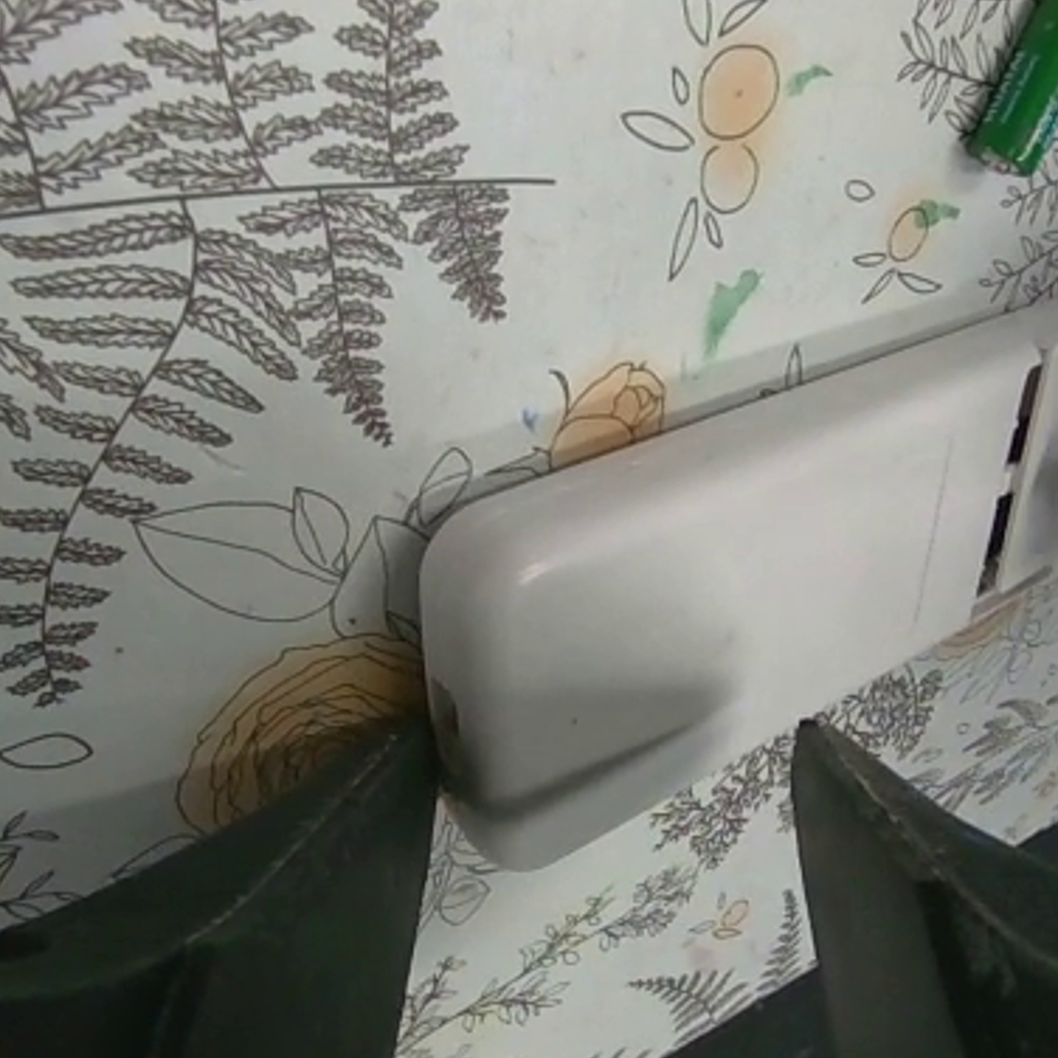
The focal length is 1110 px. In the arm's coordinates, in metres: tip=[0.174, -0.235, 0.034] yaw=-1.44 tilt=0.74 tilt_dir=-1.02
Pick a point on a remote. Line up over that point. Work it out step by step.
Remote: at (758, 572)
Where the gripper would land: (612, 742)
Gap right in the picture ~ 0.023 m
Gap up in the picture ~ 0.019 m
Picture right, in the arm's axes = (cos(yaw), sin(yaw)) = (cos(-1.44), sin(-1.44)) = (0.130, -0.991)
Picture up, in the arm's axes = (-sin(yaw), cos(yaw)) = (0.991, 0.130)
Move = gap right * picture right + gap up * picture up = 0.023 * (0.130, -0.991) + 0.019 * (0.991, 0.130) = (0.022, -0.020) m
Target = tip + move = (0.174, -0.235) + (0.022, -0.020) = (0.196, -0.255) m
Length of the move = sqrt(0.022**2 + (-0.020)**2) = 0.030 m
Lined up to begin with (within 0.02 m)? 0.030 >= 0.02, so no
